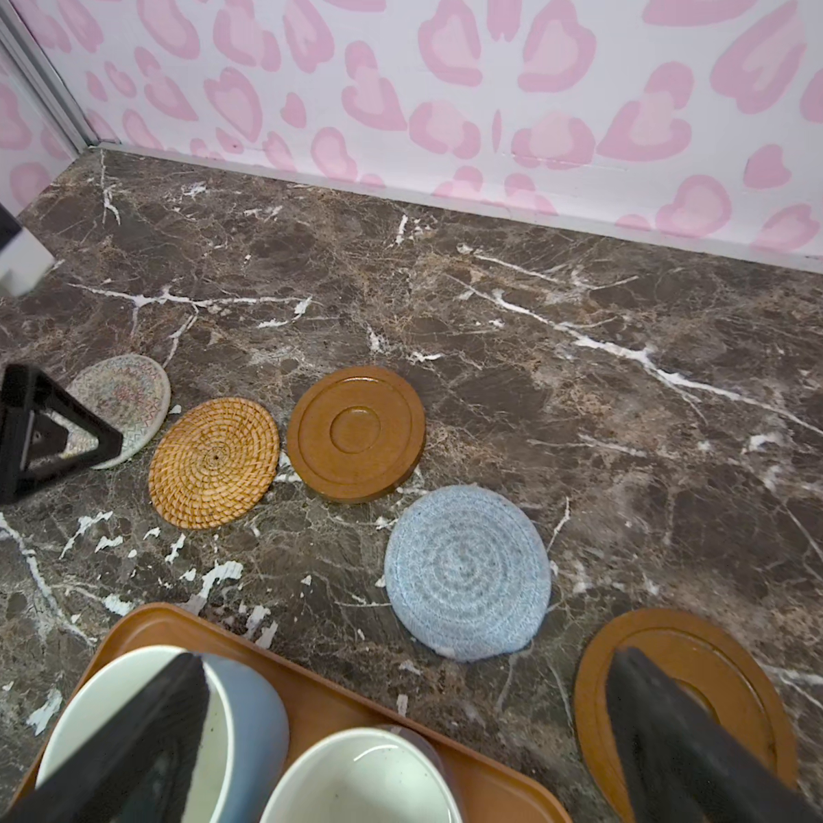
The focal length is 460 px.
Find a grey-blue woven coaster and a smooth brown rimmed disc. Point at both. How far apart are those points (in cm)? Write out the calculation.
Grey-blue woven coaster: pixel (469, 581), depth ≈ 29.9 cm
Smooth brown rimmed disc: pixel (359, 415), depth ≈ 36.7 cm
Offset across the image ≈ 12.6 cm
Depth offset = 36.7 − 29.9 = 6.8 cm
Distance = √(offset across the image² + depth offset²) = √(12.6² + 6.8²) = 14.3 cm
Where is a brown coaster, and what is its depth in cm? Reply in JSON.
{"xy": [217, 452], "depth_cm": 36.9}
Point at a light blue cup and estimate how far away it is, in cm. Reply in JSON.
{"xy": [245, 735], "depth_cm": 19.4}
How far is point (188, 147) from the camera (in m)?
0.611
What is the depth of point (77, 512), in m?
0.366
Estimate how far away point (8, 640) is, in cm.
32.5
